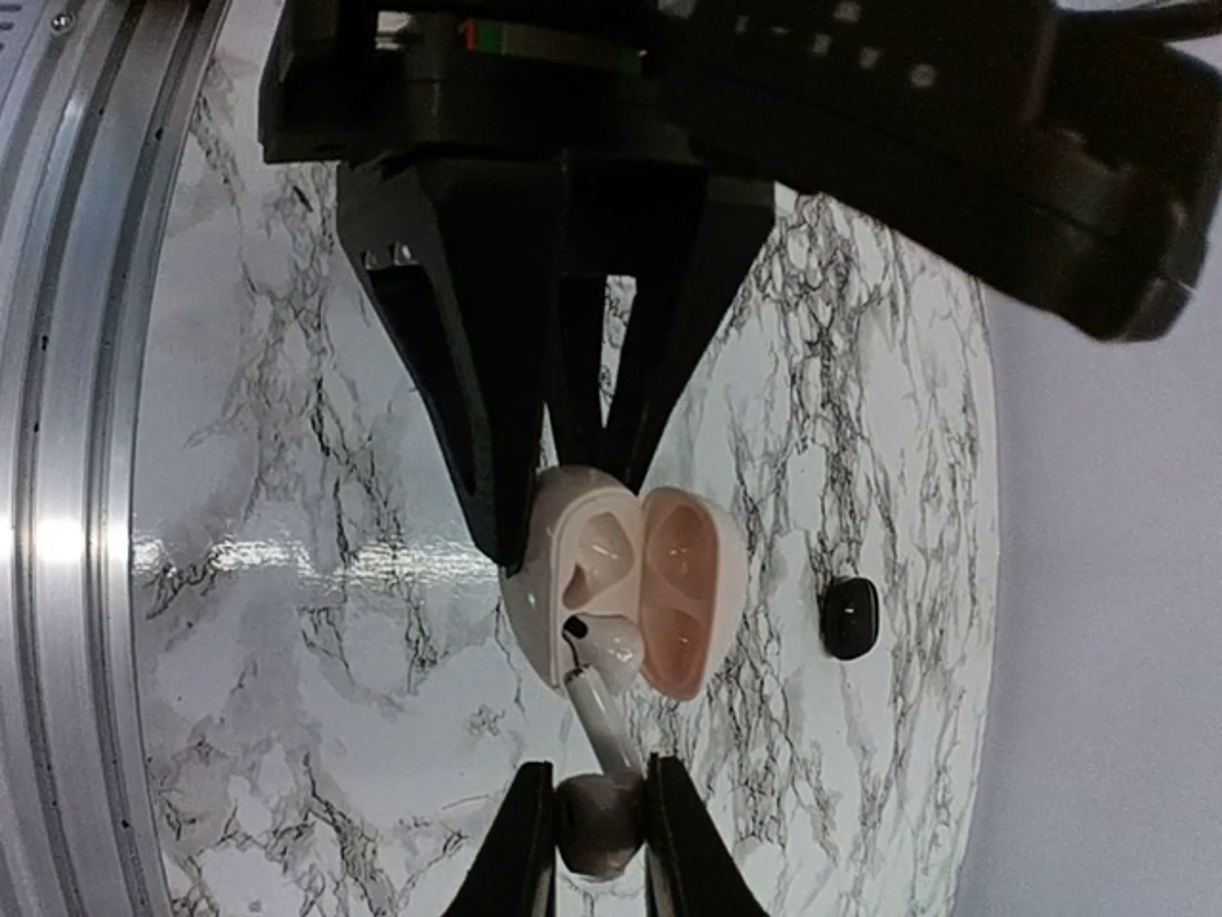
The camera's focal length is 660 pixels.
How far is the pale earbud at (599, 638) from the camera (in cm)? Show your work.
Physical size ≈ 1.7 cm
Edges: (571, 617), (639, 670)
Apparent size = sqrt((639 - 571)^2 + (670 - 617)^2) = 86 px
Distance = focal length * physical size / apparent size = 660 * 1.7 / 86 = 13.0 cm
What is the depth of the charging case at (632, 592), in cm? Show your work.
Physical size ≈ 4.3 cm
Edges: (523, 567), (739, 617)
Apparent size = sqrt((739 - 523)^2 + (617 - 567)^2) = 222 px
Distance = focal length * physical size / apparent size = 660 * 4.3 / 222 = 12.8 cm
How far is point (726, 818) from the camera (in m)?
0.349
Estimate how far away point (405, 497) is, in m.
0.260
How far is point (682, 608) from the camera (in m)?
0.127
